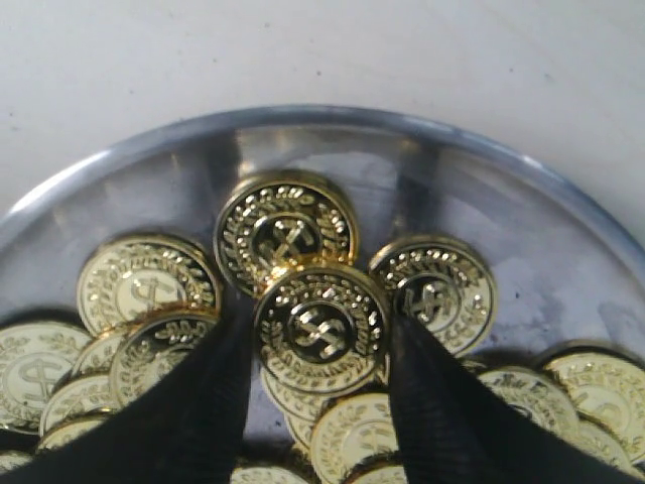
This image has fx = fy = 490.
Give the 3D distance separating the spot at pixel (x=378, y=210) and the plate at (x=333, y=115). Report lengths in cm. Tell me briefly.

About 2.7cm apart.

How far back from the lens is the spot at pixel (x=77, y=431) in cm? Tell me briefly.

Estimated at 12.5cm.

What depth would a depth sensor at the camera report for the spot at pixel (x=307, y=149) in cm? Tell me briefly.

About 11.1cm.

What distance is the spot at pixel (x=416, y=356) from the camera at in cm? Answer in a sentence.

I'd say 9.6cm.

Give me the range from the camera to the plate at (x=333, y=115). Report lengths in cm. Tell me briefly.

10.6cm.

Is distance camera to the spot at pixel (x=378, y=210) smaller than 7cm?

No

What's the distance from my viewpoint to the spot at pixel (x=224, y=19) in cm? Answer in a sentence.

The depth is 11.0cm.

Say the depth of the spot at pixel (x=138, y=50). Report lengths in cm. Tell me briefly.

Close to 11.1cm.

